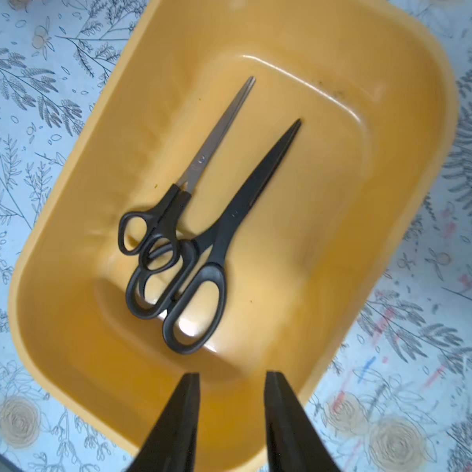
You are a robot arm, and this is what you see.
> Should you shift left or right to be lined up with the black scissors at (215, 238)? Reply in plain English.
To center on the black scissors at (215, 238), the arm must translate left.
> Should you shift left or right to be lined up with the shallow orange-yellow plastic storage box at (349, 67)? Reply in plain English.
To center on the shallow orange-yellow plastic storage box at (349, 67), the arm must translate right.
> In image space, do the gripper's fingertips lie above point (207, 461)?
Yes.
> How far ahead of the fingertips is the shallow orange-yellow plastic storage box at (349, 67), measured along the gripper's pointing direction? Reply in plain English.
The approach depth from the fingertips to the shallow orange-yellow plastic storage box at (349, 67) is about 13.5 centimeters.
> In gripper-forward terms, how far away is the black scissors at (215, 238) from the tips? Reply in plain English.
The forward offset of the black scissors at (215, 238) from the gripper's fingertips along the gripper's axis is 10.5 centimeters.
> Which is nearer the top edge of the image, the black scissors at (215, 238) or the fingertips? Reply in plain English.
The black scissors at (215, 238) is closer to the top edge than the fingertips.
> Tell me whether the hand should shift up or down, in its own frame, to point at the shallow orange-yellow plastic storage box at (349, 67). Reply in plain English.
To aim directly at the shallow orange-yellow plastic storage box at (349, 67), the end effector must shift, in its own frame, up.
